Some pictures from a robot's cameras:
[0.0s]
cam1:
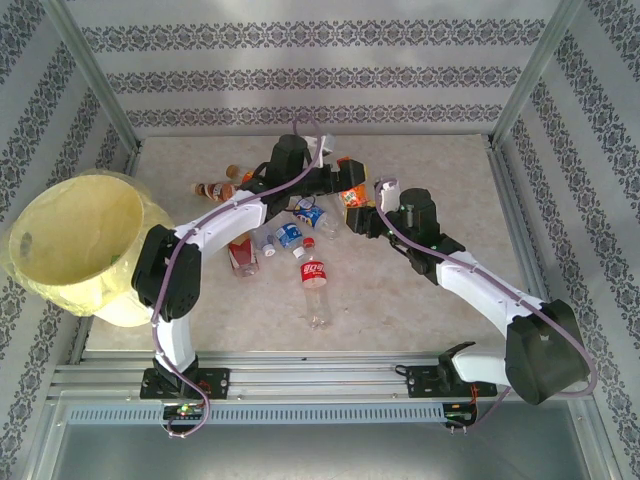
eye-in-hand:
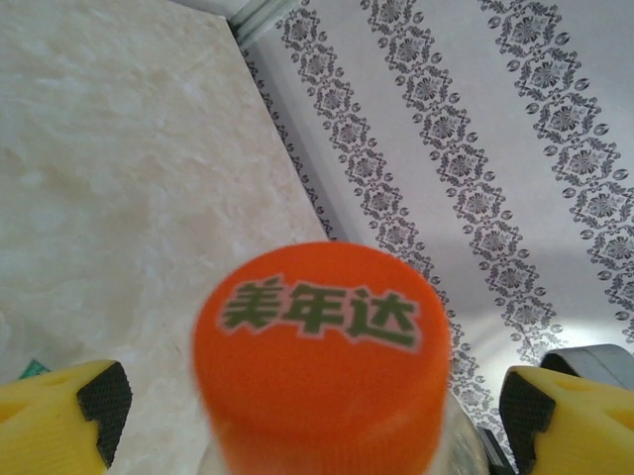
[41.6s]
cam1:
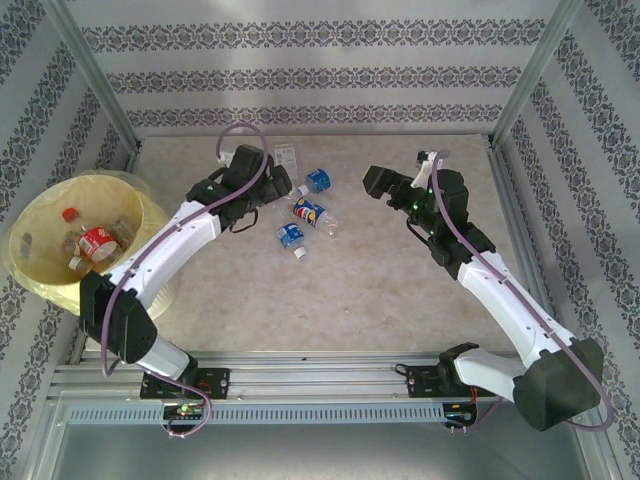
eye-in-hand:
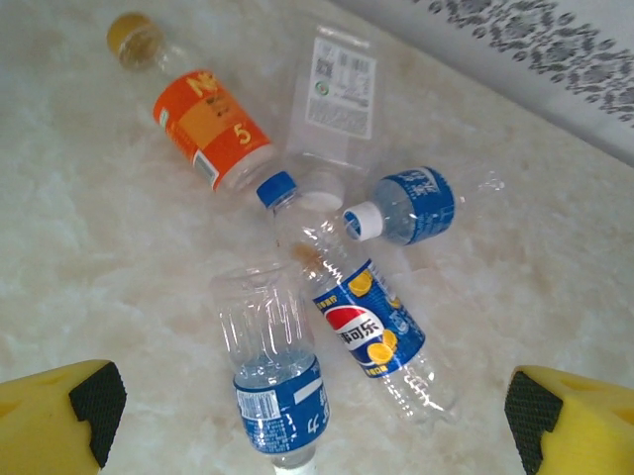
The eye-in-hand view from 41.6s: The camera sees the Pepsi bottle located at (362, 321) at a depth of 28.5 centimeters.
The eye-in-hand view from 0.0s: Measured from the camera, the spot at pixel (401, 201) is 60.5 centimeters away.
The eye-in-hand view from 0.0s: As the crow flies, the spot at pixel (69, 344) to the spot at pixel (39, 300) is 3.7 centimeters.
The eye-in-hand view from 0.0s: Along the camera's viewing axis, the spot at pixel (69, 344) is 26.7 centimeters out.
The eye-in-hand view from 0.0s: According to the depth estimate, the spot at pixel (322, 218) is 67.5 centimeters from the camera.
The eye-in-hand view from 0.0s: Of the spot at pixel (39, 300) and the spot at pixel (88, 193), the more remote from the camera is the spot at pixel (88, 193).
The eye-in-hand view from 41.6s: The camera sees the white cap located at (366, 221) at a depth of 31.8 centimeters.
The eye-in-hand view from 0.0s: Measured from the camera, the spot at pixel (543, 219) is 51.8 centimeters away.
